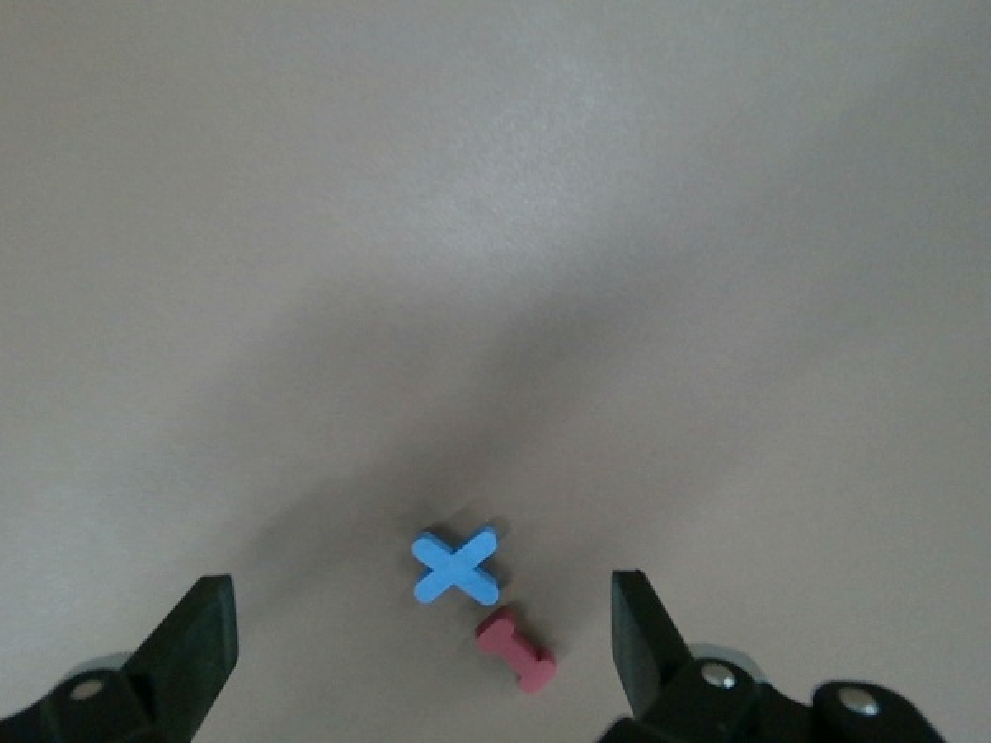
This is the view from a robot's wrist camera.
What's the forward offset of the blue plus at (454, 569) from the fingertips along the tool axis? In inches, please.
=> 2.9in in the pointing direction.
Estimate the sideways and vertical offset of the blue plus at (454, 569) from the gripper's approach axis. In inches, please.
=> Go 0.3in right and 1.2in down.
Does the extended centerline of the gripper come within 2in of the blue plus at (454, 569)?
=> Yes.
